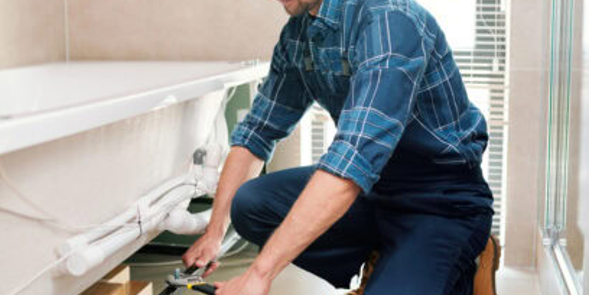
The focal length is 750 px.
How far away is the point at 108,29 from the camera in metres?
3.03

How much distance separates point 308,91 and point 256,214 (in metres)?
0.36

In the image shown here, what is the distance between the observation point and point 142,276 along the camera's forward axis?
258 cm

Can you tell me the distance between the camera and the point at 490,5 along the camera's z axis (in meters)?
2.80

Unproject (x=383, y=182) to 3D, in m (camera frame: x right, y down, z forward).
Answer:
(0.21, 0.09, 1.82)

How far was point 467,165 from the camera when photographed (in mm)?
1770

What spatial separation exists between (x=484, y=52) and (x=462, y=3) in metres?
0.20

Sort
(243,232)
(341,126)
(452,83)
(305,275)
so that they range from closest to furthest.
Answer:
(341,126), (452,83), (243,232), (305,275)

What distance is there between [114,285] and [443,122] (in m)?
0.92

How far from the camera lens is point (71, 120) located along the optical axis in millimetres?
1364

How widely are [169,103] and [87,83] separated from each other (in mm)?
538

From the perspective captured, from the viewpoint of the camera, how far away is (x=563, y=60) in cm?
224

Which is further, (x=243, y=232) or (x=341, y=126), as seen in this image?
(x=243, y=232)

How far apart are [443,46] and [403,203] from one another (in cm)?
37

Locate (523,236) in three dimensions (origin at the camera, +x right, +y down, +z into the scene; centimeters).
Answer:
(83, 32, 275)

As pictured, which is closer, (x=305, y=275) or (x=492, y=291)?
(x=492, y=291)

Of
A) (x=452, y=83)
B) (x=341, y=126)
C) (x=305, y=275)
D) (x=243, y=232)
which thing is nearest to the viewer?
(x=341, y=126)

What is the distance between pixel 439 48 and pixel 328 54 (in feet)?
0.84

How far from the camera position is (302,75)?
184cm

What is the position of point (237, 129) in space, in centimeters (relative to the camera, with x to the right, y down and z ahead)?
(-14, -4, 187)

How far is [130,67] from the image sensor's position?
2.71 m

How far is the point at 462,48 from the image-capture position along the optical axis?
283 cm
